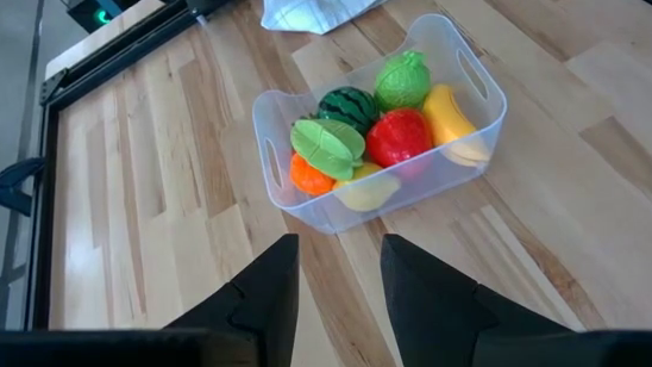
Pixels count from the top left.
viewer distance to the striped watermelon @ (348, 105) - 35.1 cm.
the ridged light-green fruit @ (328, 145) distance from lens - 32.0 cm.
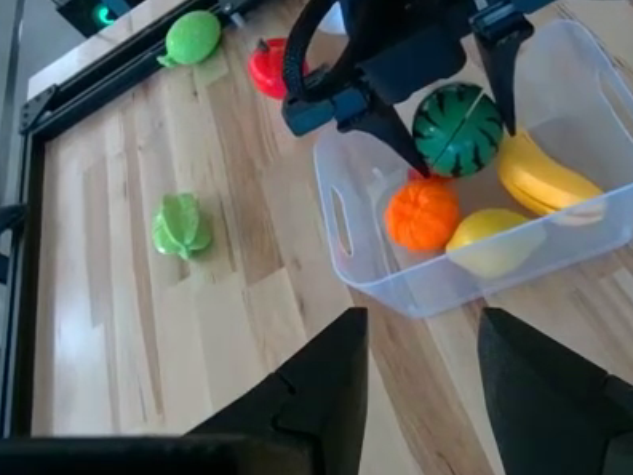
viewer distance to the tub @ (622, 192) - 25.1 cm.
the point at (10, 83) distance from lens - 298.6 cm.
